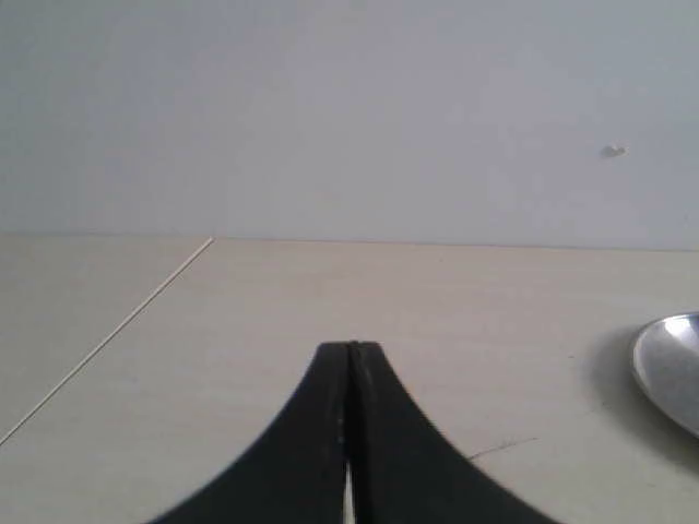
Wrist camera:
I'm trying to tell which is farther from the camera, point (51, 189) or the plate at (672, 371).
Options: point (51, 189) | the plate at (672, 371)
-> point (51, 189)
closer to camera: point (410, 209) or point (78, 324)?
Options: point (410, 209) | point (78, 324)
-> point (78, 324)
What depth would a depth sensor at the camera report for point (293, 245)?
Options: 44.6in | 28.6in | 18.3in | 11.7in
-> 28.6in
